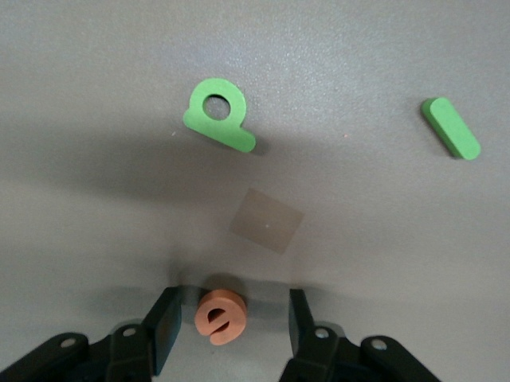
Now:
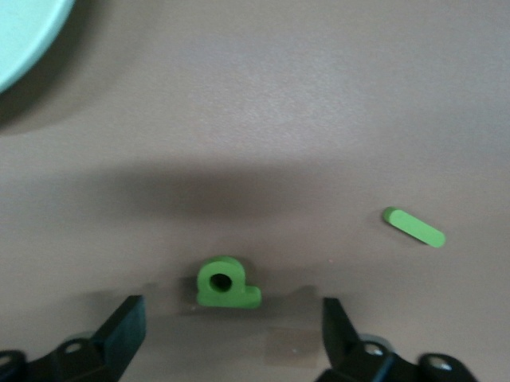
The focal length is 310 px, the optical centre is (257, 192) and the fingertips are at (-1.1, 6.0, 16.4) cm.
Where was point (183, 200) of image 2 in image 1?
out of view
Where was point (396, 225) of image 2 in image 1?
[436, 116]
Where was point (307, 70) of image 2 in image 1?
out of view
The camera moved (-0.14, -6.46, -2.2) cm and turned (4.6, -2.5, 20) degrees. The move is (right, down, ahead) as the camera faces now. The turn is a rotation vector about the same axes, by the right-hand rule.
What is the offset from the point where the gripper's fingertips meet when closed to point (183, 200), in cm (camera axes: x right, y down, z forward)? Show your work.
Match in image 1: out of view, so can't triangulate
Estimated depth: about 15.6 cm
Right of the camera = (x - centre x) * depth / focal length = (183 - 257) * 15.6 / 310 = -3.7 cm
Down from the camera = (y - centre y) * depth / focal length = (200 - 192) * 15.6 / 310 = 0.4 cm
Offset = (right, down, depth) - fingertips = (-3.7, 0.4, 15.6) - (-1.1, 6.0, 16.4) = (-2.6, -5.6, -0.8) cm
Is that point where the fingertips would close? no
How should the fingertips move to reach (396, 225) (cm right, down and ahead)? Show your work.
Match in image 1: (436, 116)
Lens distortion: small
Corrected for the turn = (436, 116) rotated by (-4.6, 2.5, -20) degrees = (417, 81)
Shift in y = 81 - 225 = -144 px
Pixels from centre = 81 - 192 = -111 px
Depth = (focal length * move down - pixels from centre * move ahead) / shift = (310 * (-6.46) - (-111) * (-2.2)) / (-144) = (-2002.6 - 244.2) / (-144) = -2246.8 / (-144) = 15.6 cm
Right of the camera = (x - centre x) * depth / focal length = (396 - 257) * 15.6 / 310 = 7.0 cm
Down from the camera = (y - centre y) * depth / focal length = (225 - 192) * 15.6 / 310 = 1.7 cm
Offset = (right, down, depth) - fingertips = (7.0, 1.7, 15.6) - (-1.1, 6.0, 16.4) = (8.1, -4.3, -0.8) cm
Is that point where the fingertips would close? no
